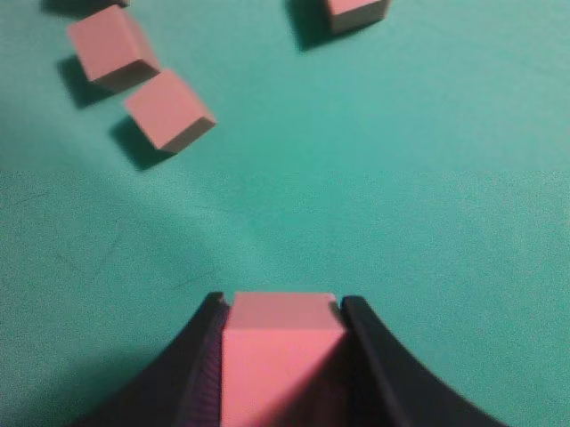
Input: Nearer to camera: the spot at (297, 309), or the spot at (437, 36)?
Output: spot at (297, 309)
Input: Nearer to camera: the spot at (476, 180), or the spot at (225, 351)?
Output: spot at (225, 351)
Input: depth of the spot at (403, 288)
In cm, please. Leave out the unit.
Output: 24.4
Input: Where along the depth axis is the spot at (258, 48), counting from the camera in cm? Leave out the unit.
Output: 24.8
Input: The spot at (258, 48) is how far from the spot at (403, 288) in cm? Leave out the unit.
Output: 15.8
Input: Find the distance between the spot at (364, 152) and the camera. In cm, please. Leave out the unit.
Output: 24.4
